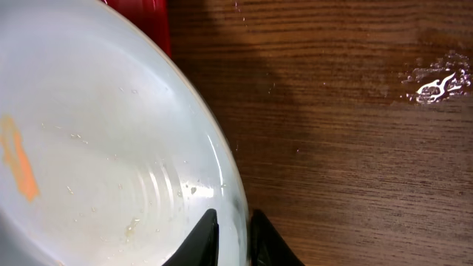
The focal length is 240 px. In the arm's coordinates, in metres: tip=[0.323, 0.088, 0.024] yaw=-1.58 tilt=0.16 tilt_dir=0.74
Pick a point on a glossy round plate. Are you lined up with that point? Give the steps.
Glossy round plate: pixel (119, 168)
Going straight down, the gripper lands at: (241, 178)
Error right in the picture ≈ -0.057 m
Error up in the picture ≈ 0.010 m
Picture right, in the arm's axes = (cos(yaw), sin(yaw)) = (cos(-1.58), sin(-1.58)) = (-0.009, -1.000)
Picture up, in the arm's axes = (-sin(yaw), cos(yaw)) = (1.000, -0.009)
Move = error right × picture right + error up × picture up = -0.057 × (-0.009, -1.000) + 0.010 × (1.000, -0.009) = (0.011, 0.057) m
New position = tip + move = (0.323, 0.088) + (0.011, 0.057) = (0.334, 0.145) m
Length of the move = √(0.011² + 0.057²) = 0.058 m
Lined up (within 0.02 m)? 0.058 ≥ 0.02, so no
